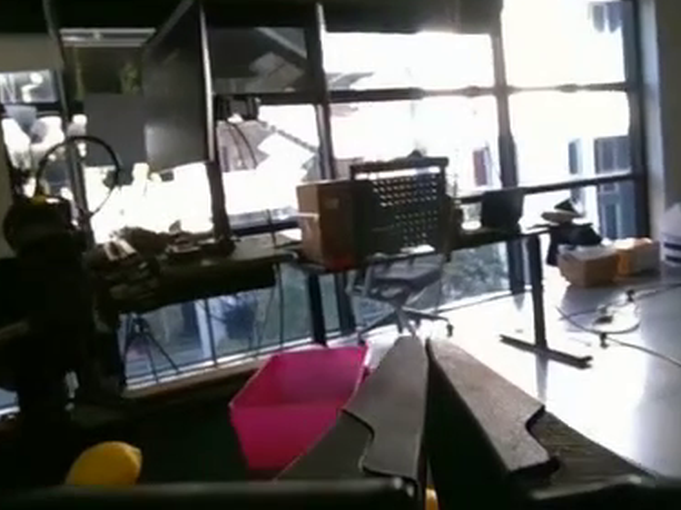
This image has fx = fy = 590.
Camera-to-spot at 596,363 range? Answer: approximately 3.05 m
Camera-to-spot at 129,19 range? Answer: approximately 3.24 m
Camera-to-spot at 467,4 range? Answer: approximately 4.14 m
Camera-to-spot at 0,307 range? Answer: approximately 0.58 m
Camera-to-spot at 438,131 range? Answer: approximately 4.13 m
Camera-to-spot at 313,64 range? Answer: approximately 3.69 m
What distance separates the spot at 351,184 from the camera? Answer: approximately 2.50 m
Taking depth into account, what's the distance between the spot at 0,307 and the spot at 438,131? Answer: approximately 3.80 m
